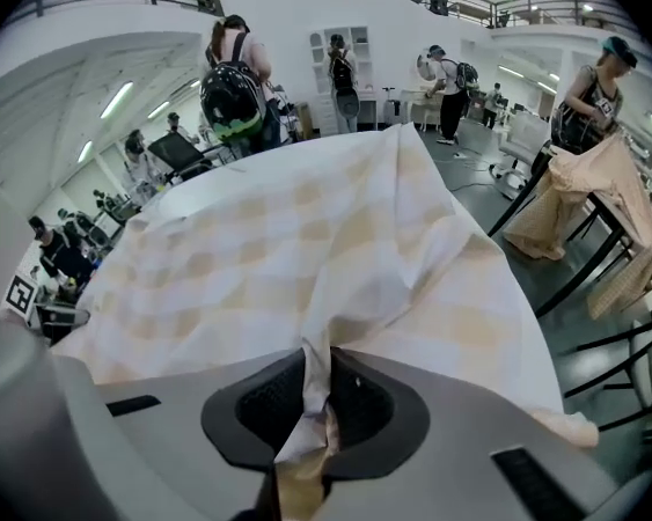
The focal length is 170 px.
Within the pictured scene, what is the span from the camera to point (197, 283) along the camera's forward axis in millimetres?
149

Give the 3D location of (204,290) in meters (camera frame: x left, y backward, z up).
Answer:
(0.115, -0.144, -0.028)

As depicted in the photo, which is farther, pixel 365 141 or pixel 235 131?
pixel 235 131

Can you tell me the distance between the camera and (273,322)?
12.3 centimetres

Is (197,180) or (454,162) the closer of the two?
(197,180)

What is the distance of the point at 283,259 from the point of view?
150mm

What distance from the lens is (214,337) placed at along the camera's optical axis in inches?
4.67

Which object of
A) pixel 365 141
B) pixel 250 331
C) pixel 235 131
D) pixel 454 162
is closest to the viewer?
pixel 250 331

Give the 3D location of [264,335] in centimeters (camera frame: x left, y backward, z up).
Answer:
(4.5, -11.9, -5.5)

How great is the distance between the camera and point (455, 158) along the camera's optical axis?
1.824 meters

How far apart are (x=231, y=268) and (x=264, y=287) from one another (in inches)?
1.78

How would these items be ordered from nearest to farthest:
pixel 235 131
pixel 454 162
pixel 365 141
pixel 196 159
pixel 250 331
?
pixel 250 331 → pixel 365 141 → pixel 235 131 → pixel 196 159 → pixel 454 162

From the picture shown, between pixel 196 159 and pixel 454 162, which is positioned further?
pixel 454 162

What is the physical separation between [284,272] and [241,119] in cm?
102.5

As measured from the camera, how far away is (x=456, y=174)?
62.26 inches

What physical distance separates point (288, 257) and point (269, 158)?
1.258 feet

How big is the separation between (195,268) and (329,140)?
42.3 centimetres

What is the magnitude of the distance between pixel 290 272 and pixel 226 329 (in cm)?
7.0

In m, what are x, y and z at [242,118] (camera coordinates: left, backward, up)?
(0.426, -0.716, 0.741)

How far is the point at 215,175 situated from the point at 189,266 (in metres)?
0.394

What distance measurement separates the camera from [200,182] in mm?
417

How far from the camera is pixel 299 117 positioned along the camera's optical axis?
2.446 m

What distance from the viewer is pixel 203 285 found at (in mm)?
147
